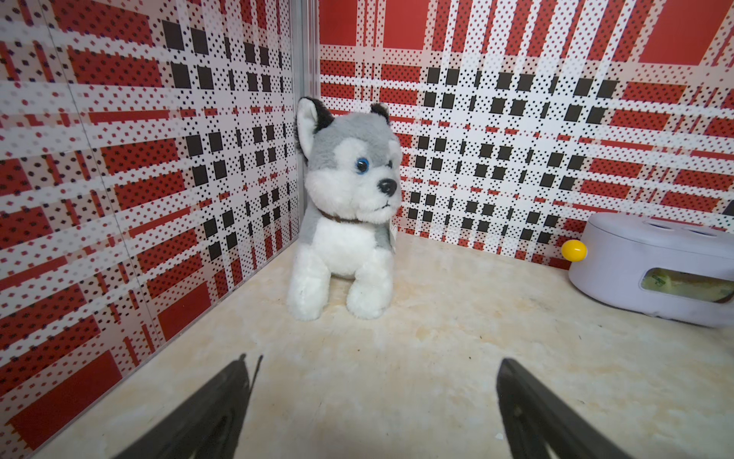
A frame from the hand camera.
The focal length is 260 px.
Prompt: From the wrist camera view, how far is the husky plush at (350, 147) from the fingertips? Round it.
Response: Approximately 19cm

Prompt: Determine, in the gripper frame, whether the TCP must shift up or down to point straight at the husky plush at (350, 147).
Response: Up

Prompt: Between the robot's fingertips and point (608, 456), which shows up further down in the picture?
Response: Point (608, 456)

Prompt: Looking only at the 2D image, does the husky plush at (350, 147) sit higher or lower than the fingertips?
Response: Higher

